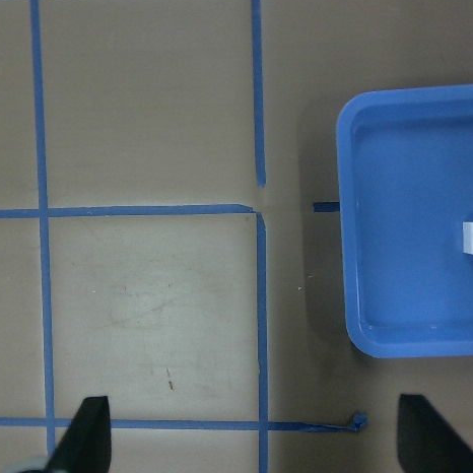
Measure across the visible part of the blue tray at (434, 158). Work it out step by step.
Actual span ≈ 26.7 cm
Edges: (438, 87), (448, 354)
Span in the image = √((448 - 438)² + (354 - 87)²) = 267 px
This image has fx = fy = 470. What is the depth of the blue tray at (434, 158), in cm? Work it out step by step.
Distance = focal length × actual span / span in the image = 470 × 26.7 / 267 = 47.0 cm
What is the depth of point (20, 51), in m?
0.521
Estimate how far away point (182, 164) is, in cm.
51.5
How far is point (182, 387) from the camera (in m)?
0.526
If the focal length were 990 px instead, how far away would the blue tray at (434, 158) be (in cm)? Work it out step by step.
Distance = focal length × actual span / span in the image = 990 × 26.7 / 267 = 99.0 cm
